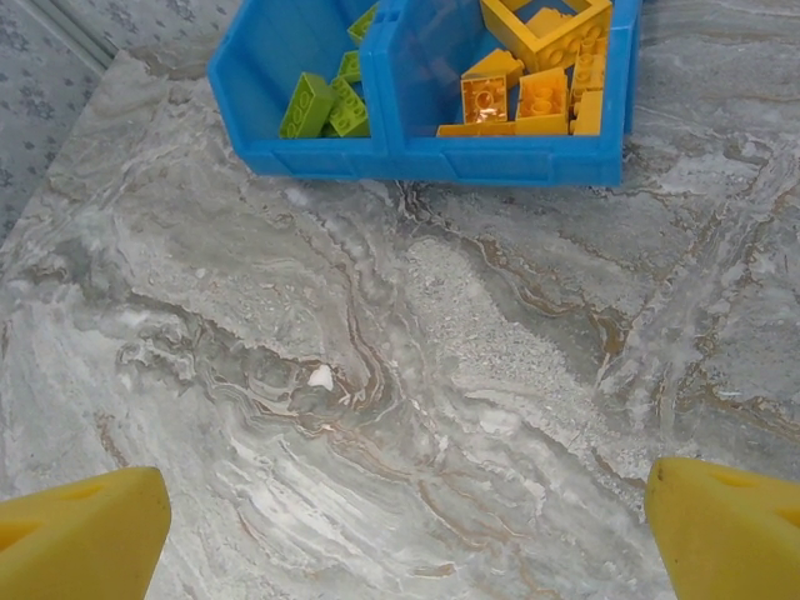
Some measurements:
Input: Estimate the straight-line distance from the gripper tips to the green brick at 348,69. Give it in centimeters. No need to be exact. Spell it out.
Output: forty-five centimetres
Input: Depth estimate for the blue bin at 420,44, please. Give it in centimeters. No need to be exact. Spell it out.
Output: thirty-four centimetres
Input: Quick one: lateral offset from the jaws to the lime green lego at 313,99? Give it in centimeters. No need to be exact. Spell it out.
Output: seven centimetres left
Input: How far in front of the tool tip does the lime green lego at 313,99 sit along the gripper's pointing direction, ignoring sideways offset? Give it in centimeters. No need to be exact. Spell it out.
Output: thirty-six centimetres
